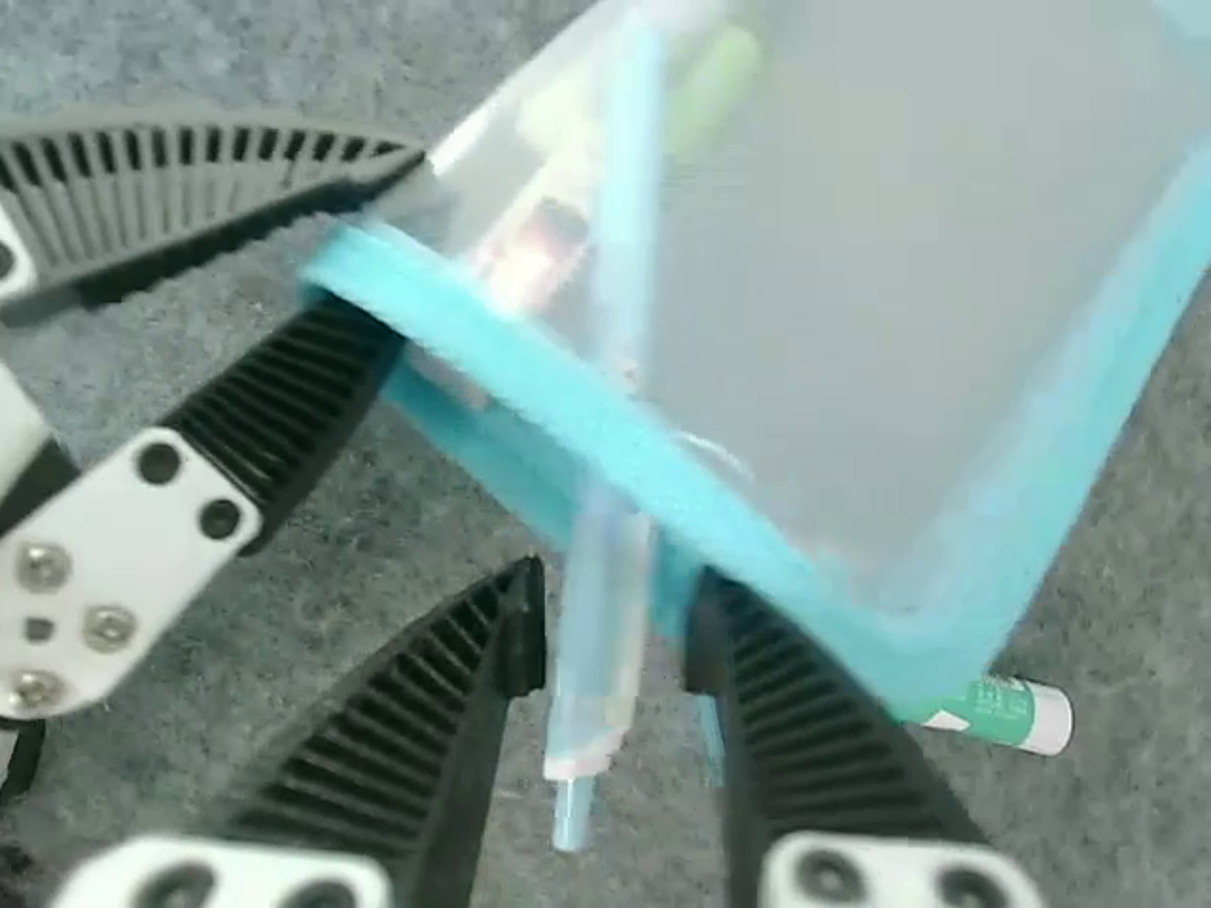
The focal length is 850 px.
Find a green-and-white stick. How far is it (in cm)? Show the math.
Position in the image: (994, 712)
Edge pixels: (978, 737), (992, 678)
Apparent span = √((992 - 978)² + (737 - 678)²) = 61 px
True span ≈ 1.8 cm
Distance from the camera = focal length · true span / apparent span = 850 · 1.8 / 61 = 25.1 cm
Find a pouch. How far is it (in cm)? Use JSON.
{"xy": [909, 248], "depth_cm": 19.2}
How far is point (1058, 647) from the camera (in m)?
0.259
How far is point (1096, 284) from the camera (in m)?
0.196
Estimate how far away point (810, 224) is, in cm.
18.9
